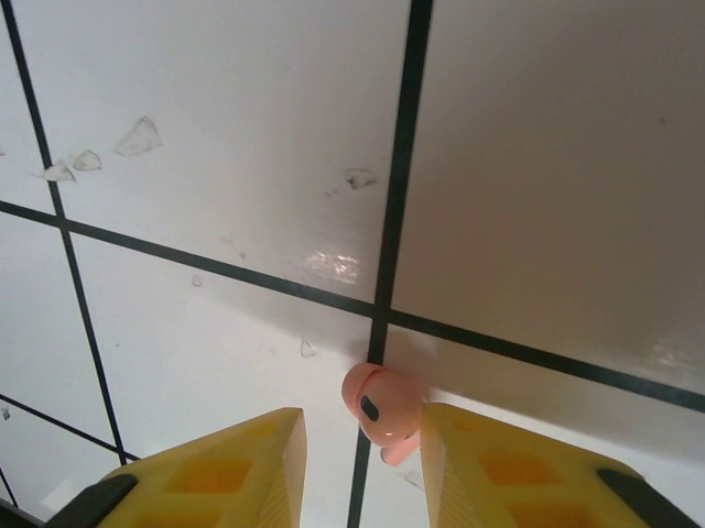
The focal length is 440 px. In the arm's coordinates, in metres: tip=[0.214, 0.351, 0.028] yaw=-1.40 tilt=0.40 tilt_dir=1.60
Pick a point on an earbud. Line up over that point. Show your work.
Earbud: pixel (382, 405)
Where the gripper would land: (370, 412)
Error right in the picture ≈ 0.002 m
Error up in the picture ≈ 0.002 m
Picture right, in the arm's axes = (cos(yaw), sin(yaw)) = (cos(-1.40), sin(-1.40)) = (0.170, -0.985)
Picture up, in the arm's axes = (-sin(yaw), cos(yaw)) = (0.985, 0.170)
Move = error right × picture right + error up × picture up = 0.002 × (0.170, -0.985) + 0.002 × (0.985, 0.170) = (0.002, -0.002) m
New position = tip + move = (0.214, 0.351) + (0.002, -0.002) = (0.216, 0.349) m
Distance to move = √(0.002² + (-0.002)²) = 0.003 m
Lined up already (within 0.02 m)? 0.003 < 0.02, so yes
